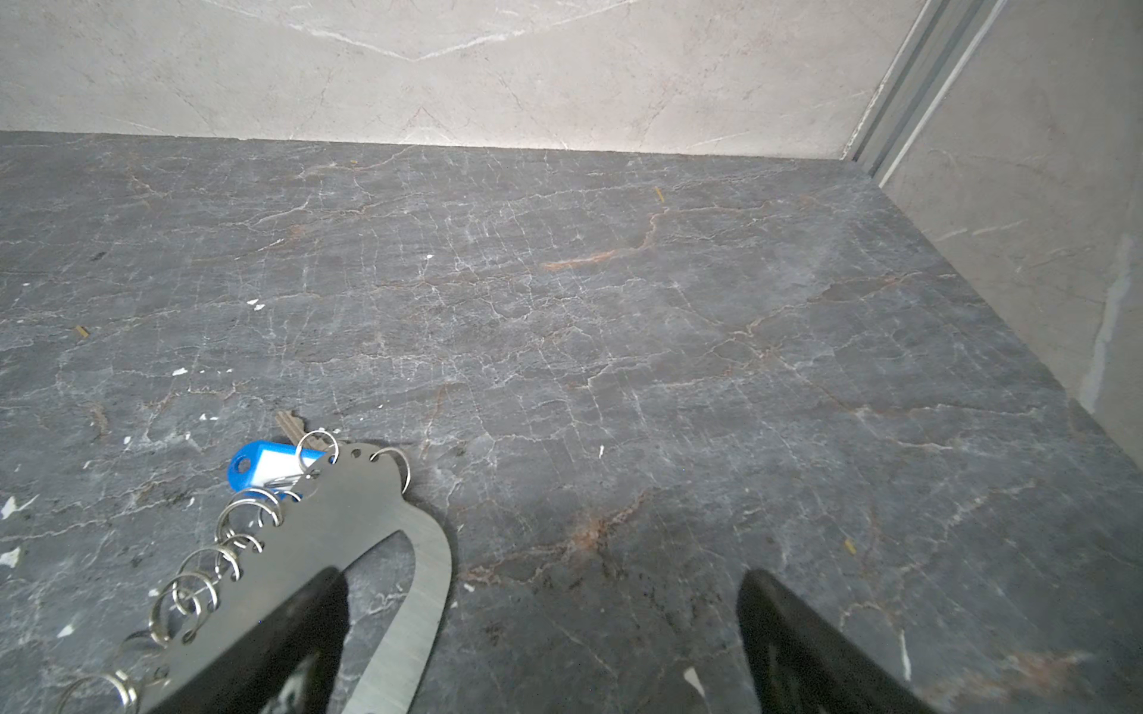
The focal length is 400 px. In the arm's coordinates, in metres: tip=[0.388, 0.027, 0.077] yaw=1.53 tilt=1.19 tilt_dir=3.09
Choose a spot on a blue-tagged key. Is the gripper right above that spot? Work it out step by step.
Blue-tagged key: pixel (259, 466)
Where the gripper would land: (536, 639)
Offset right in the image ≈ -0.123 m
Offset up in the image ≈ 0.061 m
Image right, in the arm's axes = (cos(yaw), sin(yaw)) = (cos(1.53), sin(1.53)) = (0.041, 0.999)
Image up, in the arm's axes = (-sin(yaw), cos(yaw)) = (-0.999, 0.041)
Move = offset right · image right + offset up · image up = -0.123 · (0.041, 0.999) + 0.061 · (-0.999, 0.041) = (-0.066, -0.120) m
Goal = tip + move = (0.388, 0.027) + (-0.066, -0.120) = (0.322, -0.093) m
Distance to move = √((-0.066)² + (-0.120)²) = 0.137 m
Lined up (within 0.02 m)? 0.137 ≥ 0.02, so no
